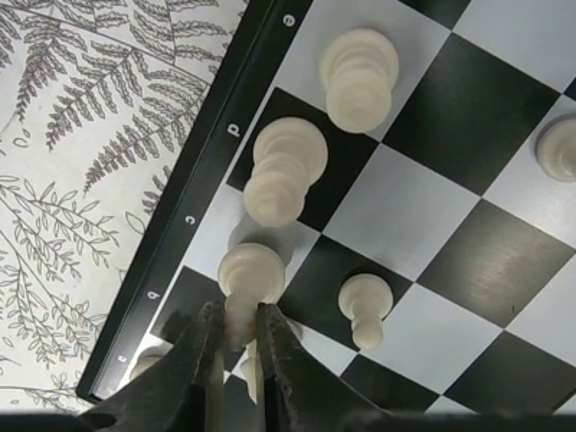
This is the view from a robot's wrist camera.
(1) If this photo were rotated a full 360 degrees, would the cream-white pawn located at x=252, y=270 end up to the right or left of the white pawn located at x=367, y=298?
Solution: left
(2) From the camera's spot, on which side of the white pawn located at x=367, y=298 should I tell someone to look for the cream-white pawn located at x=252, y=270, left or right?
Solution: left
